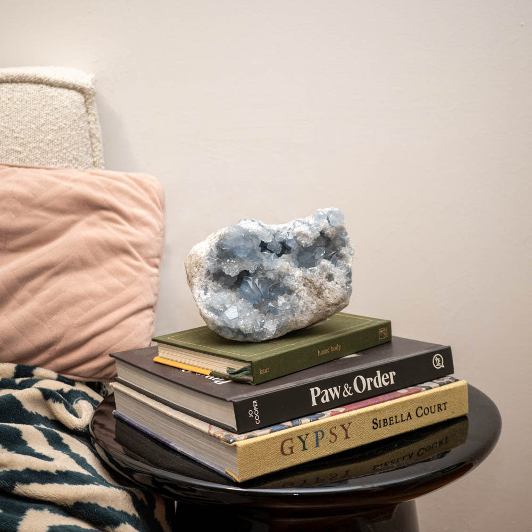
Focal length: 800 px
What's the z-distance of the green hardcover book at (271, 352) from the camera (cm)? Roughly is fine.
74 cm

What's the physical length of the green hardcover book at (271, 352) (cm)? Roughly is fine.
23 cm

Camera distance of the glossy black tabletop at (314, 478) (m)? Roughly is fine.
0.68 m

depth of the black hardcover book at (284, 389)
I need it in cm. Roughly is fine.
70 cm

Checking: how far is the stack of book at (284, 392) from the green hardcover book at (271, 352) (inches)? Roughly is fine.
2 in

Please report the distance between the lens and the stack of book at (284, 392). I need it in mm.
704 mm

